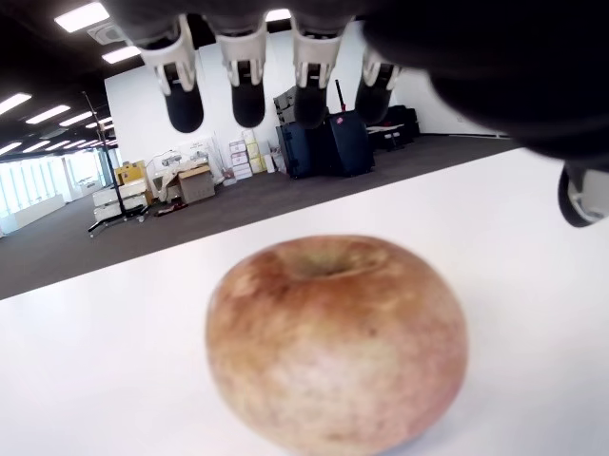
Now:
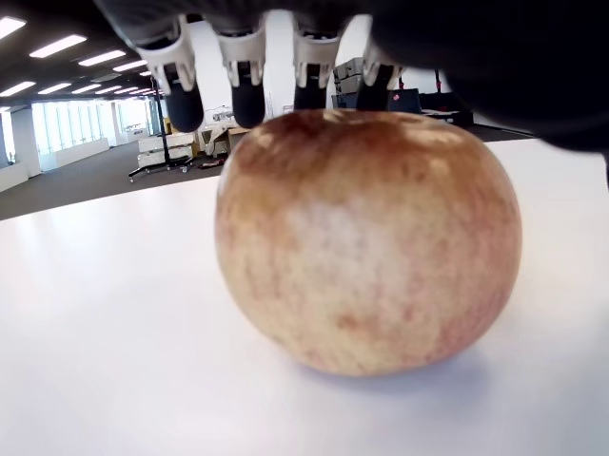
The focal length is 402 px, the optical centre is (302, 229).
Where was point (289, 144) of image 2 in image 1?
[261, 311]
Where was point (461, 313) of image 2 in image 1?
[420, 413]
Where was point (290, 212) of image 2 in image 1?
[275, 372]
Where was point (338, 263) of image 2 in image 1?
[319, 405]
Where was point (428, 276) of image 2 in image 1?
[390, 401]
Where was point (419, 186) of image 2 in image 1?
[373, 341]
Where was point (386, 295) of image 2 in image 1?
[359, 419]
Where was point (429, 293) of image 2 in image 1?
[392, 410]
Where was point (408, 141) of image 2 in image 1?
[362, 297]
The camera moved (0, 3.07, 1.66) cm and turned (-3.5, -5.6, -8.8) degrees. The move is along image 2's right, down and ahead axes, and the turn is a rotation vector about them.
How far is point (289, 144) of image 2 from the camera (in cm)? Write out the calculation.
In image 1: (261, 311)
Lens distortion: small
Without the rotation = (261, 311) rotated by (3.5, 5.6, 8.8) degrees = (291, 281)
Parallax in y = 281 - 144 = 137 px
Pixels from centre = 281 - 229 = 52 px
Depth = (focal length * move down - pixels from centre * move ahead) / parallax = (402 * 3.07 - 52 * 1.66) / 137 = (1234.14 - 86.32) / 137 = 1147.82 / 137 = 8.4 cm
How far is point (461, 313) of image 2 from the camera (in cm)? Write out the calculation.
In image 1: (420, 413)
Lens distortion: too large to triangulate
Depth by eye: about 7.6 cm
